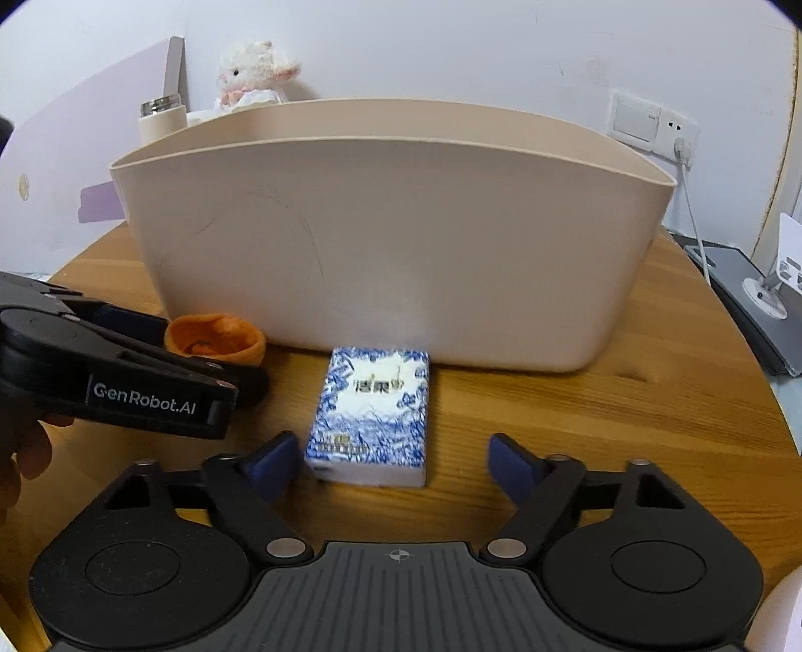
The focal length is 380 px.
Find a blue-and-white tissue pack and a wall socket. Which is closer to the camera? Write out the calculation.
Blue-and-white tissue pack: at (371, 416), depth ≈ 15.2 cm
Wall socket: at (654, 123), depth ≈ 42.1 cm
Depths: 15.2 < 42.1
Closer: blue-and-white tissue pack
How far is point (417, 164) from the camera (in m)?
0.118
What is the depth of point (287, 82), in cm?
52.0
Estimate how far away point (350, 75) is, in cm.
50.2
